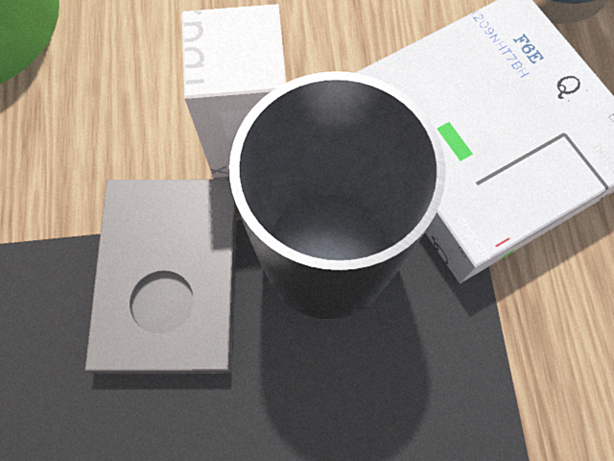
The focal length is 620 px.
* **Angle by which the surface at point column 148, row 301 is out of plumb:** 90°
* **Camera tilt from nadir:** 19°
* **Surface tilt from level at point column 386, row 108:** 89°
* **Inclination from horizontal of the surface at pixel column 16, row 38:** 90°
